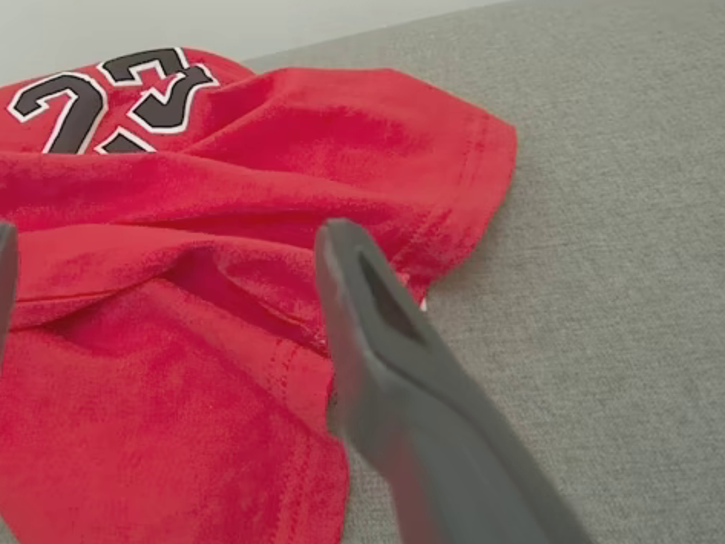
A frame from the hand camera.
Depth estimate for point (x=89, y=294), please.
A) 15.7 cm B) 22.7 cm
B) 22.7 cm
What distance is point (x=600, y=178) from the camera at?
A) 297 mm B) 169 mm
A) 297 mm
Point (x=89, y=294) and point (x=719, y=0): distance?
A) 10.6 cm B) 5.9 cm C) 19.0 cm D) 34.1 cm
D) 34.1 cm
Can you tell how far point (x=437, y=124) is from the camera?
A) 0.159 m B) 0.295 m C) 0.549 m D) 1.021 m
B) 0.295 m
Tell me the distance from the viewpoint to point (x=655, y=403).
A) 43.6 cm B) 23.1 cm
B) 23.1 cm
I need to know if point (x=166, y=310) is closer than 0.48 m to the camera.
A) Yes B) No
A) Yes
